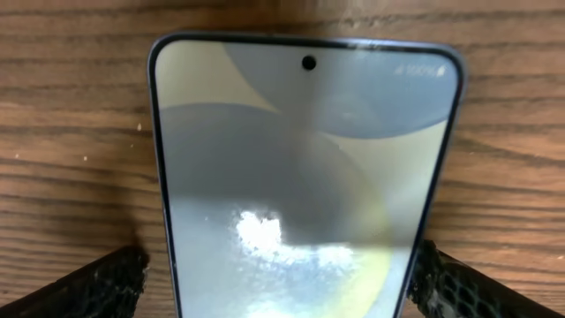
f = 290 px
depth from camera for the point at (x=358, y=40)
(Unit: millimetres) 70 mm
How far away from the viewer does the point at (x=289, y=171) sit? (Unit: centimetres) 8.1 cm
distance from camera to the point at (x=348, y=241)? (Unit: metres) 0.090 m
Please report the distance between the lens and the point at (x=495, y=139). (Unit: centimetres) 8.2 cm
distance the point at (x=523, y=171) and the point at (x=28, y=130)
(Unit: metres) 0.143 m
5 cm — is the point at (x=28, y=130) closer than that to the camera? no
